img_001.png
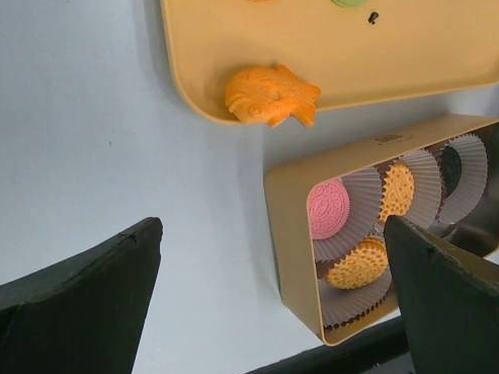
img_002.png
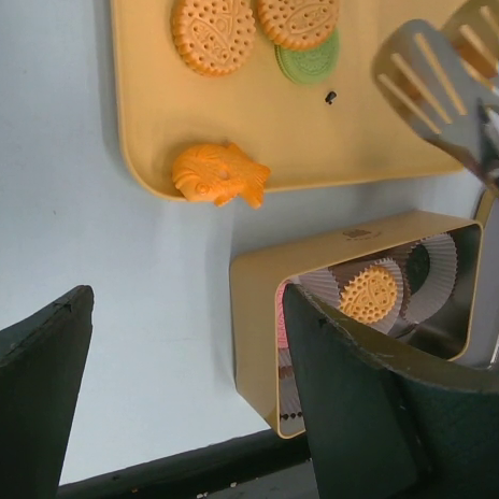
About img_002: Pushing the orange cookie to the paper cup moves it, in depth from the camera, farther
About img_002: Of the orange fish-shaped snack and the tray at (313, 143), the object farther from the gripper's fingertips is the tray.
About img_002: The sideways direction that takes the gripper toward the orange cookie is right.
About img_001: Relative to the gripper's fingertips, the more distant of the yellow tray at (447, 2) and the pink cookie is the yellow tray.
